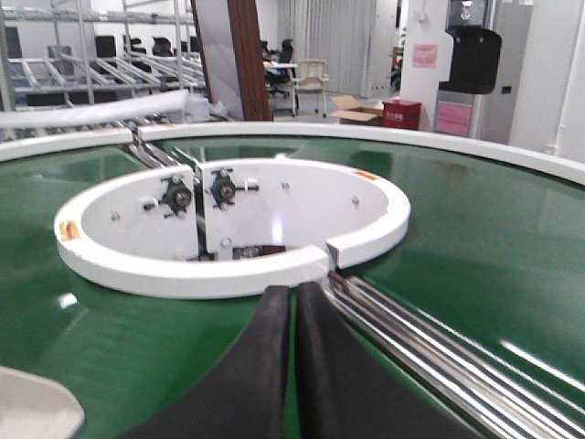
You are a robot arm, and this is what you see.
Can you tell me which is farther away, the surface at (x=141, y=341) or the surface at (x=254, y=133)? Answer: the surface at (x=254, y=133)
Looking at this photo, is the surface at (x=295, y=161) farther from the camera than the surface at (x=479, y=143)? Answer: no
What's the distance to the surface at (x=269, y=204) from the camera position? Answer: 1.146 m
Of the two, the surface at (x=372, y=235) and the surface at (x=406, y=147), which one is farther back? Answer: the surface at (x=406, y=147)
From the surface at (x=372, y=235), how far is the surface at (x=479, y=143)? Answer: 0.849 m
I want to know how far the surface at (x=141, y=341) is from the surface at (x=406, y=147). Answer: 1.139 m
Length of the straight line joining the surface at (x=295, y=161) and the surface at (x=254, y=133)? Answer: 0.529 m
